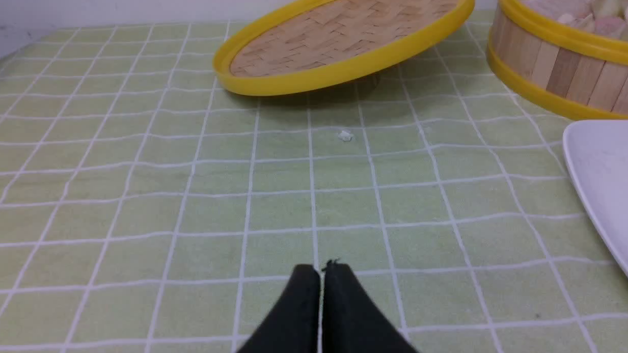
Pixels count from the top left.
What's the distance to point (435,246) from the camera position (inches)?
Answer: Approx. 11.9 in
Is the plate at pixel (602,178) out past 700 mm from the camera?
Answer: Nope
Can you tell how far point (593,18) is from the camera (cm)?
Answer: Approx. 45.3 cm
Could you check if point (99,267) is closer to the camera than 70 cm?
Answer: Yep
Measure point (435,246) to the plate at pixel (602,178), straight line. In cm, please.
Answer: Approx. 14.4 cm
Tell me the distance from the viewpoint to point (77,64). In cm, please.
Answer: Approx. 50.5 cm
